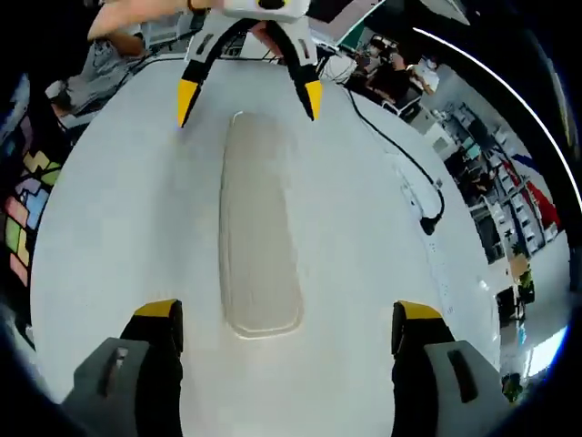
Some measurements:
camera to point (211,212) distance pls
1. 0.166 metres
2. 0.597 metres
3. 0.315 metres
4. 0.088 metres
1
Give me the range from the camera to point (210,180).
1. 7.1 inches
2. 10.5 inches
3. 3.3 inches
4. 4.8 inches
1
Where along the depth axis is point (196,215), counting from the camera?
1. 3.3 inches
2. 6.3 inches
2
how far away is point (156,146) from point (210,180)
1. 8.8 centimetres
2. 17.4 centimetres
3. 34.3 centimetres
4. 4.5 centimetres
1
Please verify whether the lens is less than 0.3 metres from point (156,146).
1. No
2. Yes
2
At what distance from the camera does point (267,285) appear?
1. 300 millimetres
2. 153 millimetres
2
